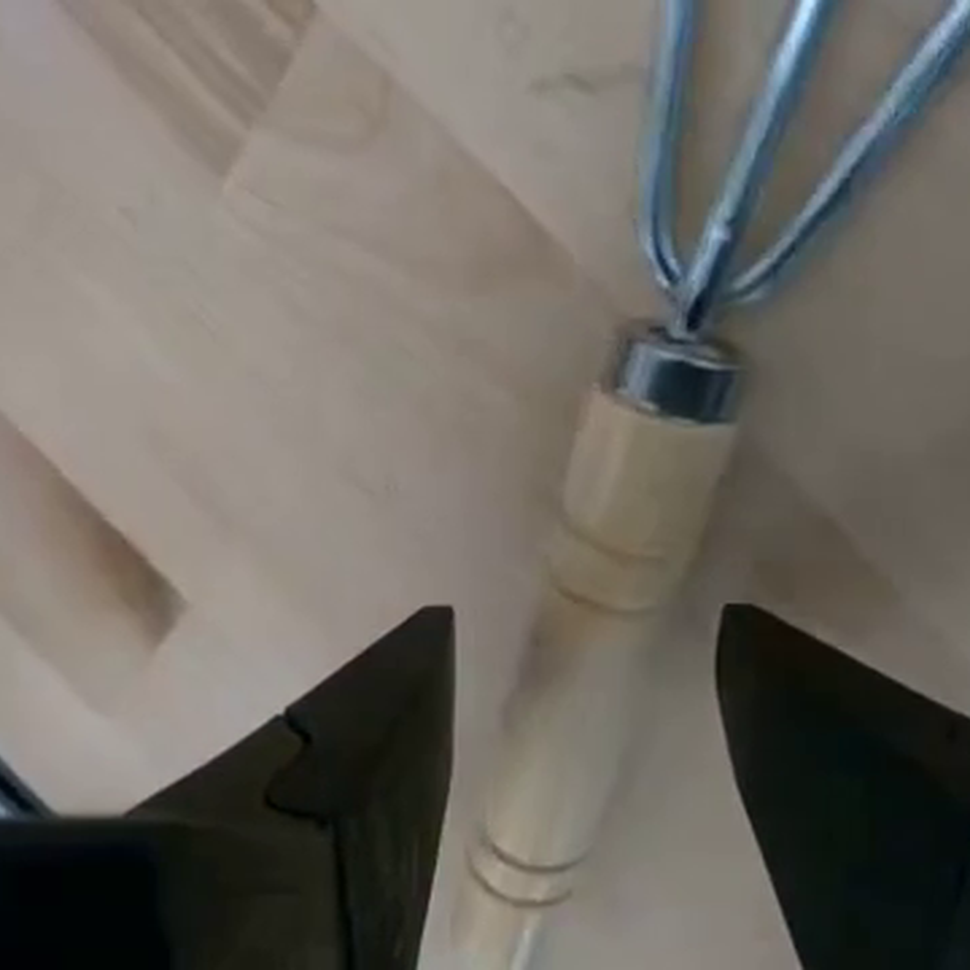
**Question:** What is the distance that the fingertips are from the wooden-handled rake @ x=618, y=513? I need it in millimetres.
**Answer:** It measures 19 mm.

